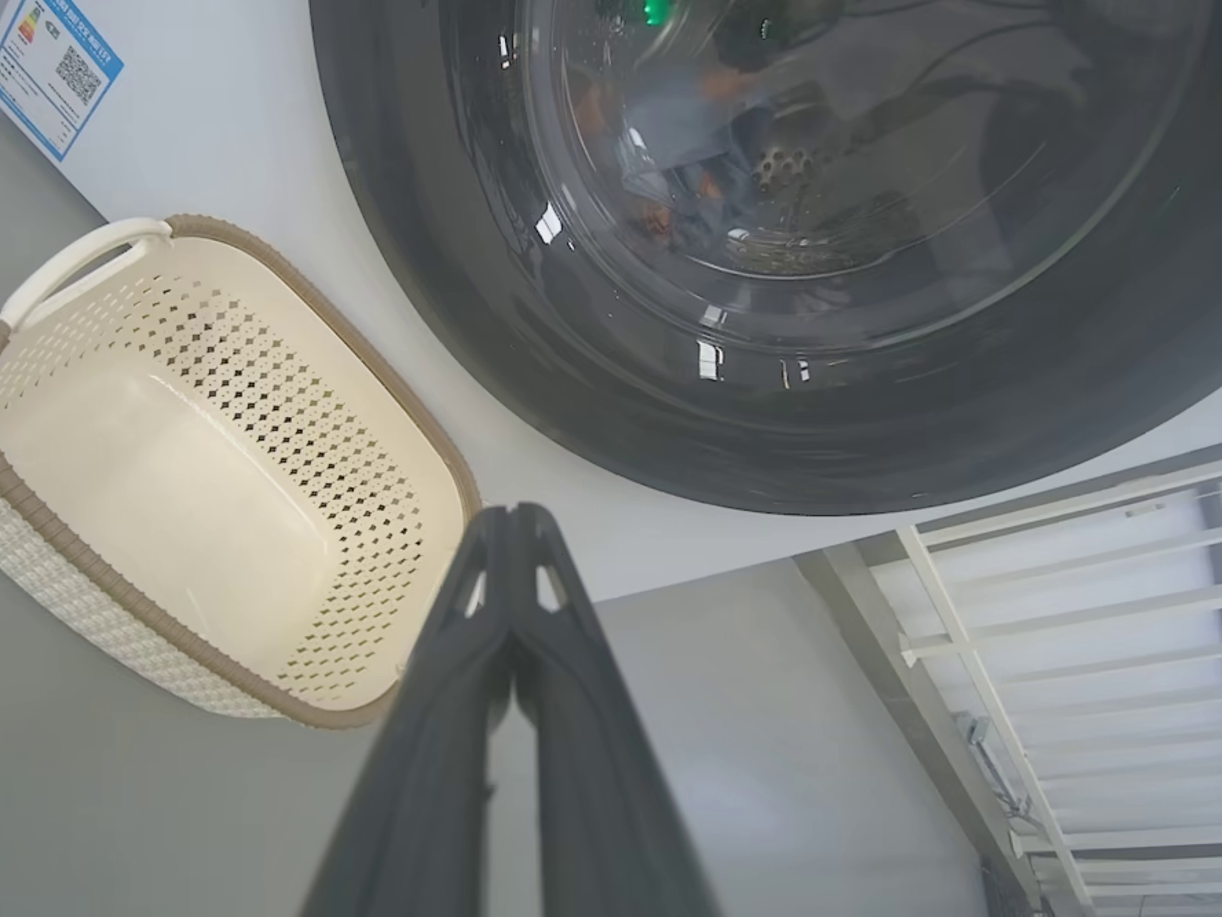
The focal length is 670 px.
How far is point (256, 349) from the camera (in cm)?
46.3
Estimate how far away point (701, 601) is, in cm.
101.7
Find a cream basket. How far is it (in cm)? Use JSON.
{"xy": [215, 485], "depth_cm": 47.8}
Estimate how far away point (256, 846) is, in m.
0.402
